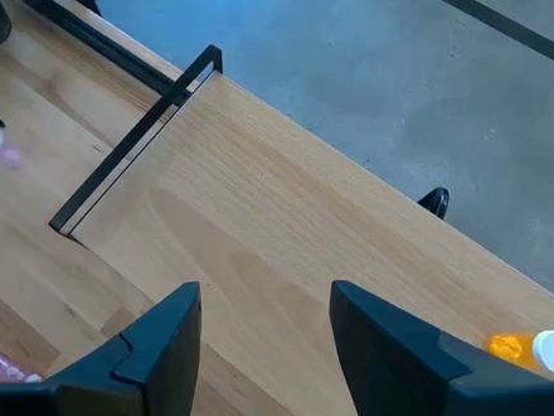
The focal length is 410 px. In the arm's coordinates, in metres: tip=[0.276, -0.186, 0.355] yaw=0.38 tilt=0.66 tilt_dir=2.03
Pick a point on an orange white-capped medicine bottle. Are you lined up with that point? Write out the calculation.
Orange white-capped medicine bottle: at (548, 351)
Spot straight below the gripper: (264, 333)
Error right in the image ~ 0.176 m
Error up in the image ~ -0.013 m
Image right, in the arm's axes = (cos(yaw), sin(yaw)) = (cos(0.38), sin(0.38)) = (0.929, 0.371)
Image up, in the arm's axes = (-sin(yaw), cos(yaw)) = (-0.371, 0.929)
Move = error right * image right + error up * image up = 0.176 * (0.929, 0.371) + (-0.013) * (-0.371, 0.929) = (0.168, 0.053) m
Goal = tip + move = (0.276, -0.186) + (0.168, 0.053) = (0.444, -0.133) m
Distance to move = sqrt(0.168**2 + 0.053**2) = 0.176 m
Lined up (within 0.02 m)? 0.176 >= 0.02, so no
